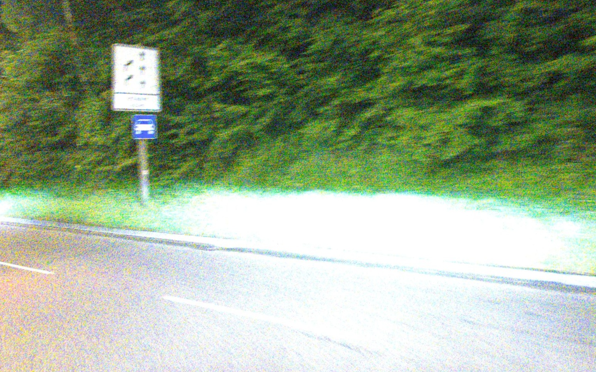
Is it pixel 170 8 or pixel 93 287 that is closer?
pixel 93 287

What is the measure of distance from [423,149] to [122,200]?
1004 cm

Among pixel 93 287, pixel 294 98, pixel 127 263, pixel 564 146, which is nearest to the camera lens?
pixel 93 287

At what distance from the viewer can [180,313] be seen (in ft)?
23.6

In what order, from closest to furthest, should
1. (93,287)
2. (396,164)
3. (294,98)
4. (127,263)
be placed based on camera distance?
1. (93,287)
2. (127,263)
3. (396,164)
4. (294,98)

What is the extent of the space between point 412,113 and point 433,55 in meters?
1.33

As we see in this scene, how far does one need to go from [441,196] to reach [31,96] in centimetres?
1797

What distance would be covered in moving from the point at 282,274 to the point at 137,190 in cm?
1092

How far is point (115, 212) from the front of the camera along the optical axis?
1757 cm

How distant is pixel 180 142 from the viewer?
61.1ft

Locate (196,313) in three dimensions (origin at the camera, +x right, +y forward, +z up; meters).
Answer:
(-1.08, 7.25, -1.30)

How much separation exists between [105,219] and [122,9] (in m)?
8.39

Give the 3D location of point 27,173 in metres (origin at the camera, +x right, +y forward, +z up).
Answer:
(-9.56, 24.33, 0.44)

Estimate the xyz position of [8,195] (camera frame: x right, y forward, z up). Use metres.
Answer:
(-10.57, 25.22, -0.30)

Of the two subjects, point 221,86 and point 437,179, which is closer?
point 437,179

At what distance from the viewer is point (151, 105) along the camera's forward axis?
17.6 meters

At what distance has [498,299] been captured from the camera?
7536 mm

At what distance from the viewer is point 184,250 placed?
1275cm

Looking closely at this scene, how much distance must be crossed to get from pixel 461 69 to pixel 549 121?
2.56 meters

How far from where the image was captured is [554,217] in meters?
9.01

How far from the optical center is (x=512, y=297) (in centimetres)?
753

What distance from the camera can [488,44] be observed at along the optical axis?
13128mm

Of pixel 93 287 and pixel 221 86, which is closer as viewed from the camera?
pixel 93 287
